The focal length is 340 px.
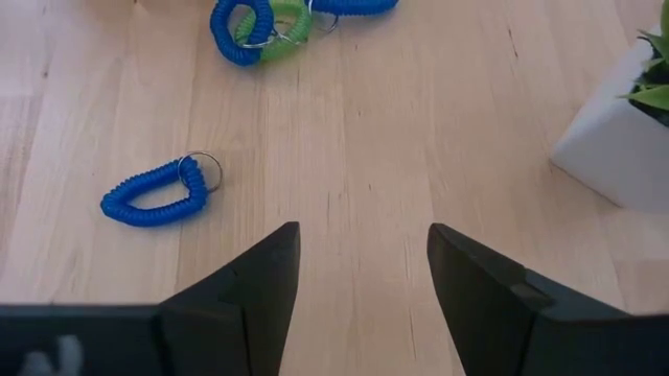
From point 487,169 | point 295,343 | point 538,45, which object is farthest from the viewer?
point 538,45

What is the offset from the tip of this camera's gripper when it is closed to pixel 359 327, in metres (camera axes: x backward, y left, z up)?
(-0.064, -0.002, -0.052)

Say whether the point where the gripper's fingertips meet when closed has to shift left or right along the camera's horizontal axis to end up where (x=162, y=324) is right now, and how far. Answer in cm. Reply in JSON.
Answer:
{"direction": "left", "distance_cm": 2.8}

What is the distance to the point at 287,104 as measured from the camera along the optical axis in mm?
208

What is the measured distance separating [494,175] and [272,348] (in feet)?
0.542

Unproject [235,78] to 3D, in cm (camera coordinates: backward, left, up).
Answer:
(-21.4, 6.2, 6.9)

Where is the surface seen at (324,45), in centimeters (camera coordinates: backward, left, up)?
(-22.0, 0.6, 9.2)

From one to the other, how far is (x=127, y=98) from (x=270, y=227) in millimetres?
123

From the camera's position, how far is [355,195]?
7.57 inches

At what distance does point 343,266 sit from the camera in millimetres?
182

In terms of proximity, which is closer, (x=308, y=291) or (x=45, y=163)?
(x=308, y=291)

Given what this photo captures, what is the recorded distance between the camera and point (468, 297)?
0.081m

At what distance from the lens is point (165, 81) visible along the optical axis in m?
0.213

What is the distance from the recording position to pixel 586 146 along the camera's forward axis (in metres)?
0.163

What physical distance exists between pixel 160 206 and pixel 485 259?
165 mm

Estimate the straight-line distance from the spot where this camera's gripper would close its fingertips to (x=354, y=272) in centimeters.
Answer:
7.6

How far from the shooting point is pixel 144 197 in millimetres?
190

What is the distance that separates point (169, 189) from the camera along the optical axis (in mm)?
192

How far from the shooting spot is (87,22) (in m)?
0.227

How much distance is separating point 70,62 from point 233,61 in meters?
0.109

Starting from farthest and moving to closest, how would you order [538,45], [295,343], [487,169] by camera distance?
[538,45], [487,169], [295,343]

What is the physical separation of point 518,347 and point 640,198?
160 mm

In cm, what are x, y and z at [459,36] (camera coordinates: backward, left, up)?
(-22.2, -8.2, 10.0)

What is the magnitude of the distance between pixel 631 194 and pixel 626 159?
0.098ft

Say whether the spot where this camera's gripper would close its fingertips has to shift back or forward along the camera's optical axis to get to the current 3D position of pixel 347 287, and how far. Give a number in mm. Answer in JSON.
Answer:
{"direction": "forward", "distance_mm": 69}

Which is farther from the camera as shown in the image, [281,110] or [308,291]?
[281,110]

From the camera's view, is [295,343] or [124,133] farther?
[124,133]
